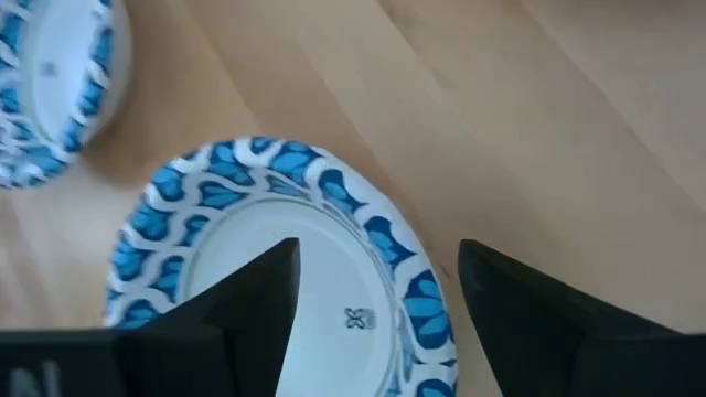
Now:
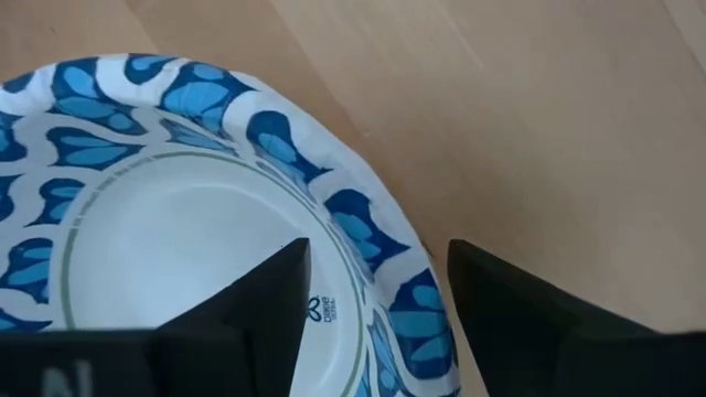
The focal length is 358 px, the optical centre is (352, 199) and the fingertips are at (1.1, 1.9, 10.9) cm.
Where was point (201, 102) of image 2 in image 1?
[292, 164]
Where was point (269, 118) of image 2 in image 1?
[332, 173]
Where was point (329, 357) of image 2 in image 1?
[370, 358]
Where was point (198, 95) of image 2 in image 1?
[290, 160]
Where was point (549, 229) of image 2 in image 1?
[537, 253]
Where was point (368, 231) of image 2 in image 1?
[389, 242]
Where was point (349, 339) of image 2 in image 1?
[385, 342]
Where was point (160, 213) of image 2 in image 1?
[254, 239]
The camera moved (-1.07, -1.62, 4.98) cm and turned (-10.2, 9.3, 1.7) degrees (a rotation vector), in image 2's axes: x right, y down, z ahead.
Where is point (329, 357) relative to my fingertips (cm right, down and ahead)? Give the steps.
Same point in image 1: (370, 358)
Lens distortion: small
Without the rotation = (370, 358) rotated by (10.2, -9.3, -1.7) degrees = (316, 287)
Shift in y = 287 - 357 = -70 px
Pixels from centre = 287 - 199 = 88 px
Depth = (focal length * move down - pixels from centre * move ahead) / shift = (358 * (-1.62) - 88 * 4.98) / (-70) = (-579.96 - 438.24) / (-70) = -1018.2 / (-70) = 14.5 cm
Right of the camera = (x - centre x) * depth / focal length = (329 - 352) * 14.5 / 358 = -0.9 cm
Down from the camera = (y - centre y) * depth / focal length = (357 - 199) * 14.5 / 358 = 6.4 cm
Offset = (right, down, depth) - fingertips = (-0.9, 6.4, 14.5) - (1.1, 1.9, 10.9) = (-2.0, 4.5, 3.6) cm
Between the fingers? no
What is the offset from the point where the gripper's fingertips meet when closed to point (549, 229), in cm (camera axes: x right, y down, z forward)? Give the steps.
Same point in image 1: (537, 253)
Lens distortion: small
Without the rotation = (537, 253) rotated by (10.2, -9.3, -1.7) degrees = (468, 183)
Shift in x = 468 - 549 = -81 px
Pixels from centre = 468 - 352 = 116 px
Depth = (focal length * move right - pixels from centre * move ahead) / shift = (358 * (-1.07) - 116 * 4.98) / (-81) = (-383.06 - 577.68) / (-81) = -960.74 / (-81) = 11.9 cm
Right of the camera = (x - centre x) * depth / focal length = (549 - 352) * 11.9 / 358 = 6.5 cm
Down from the camera = (y - centre y) * depth / focal length = (229 - 199) * 11.9 / 358 = 1.0 cm
Offset = (right, down, depth) - fingertips = (6.5, 1.0, 11.9) - (1.1, 1.9, 10.9) = (5.4, -0.9, 1.0) cm
Between the fingers? no
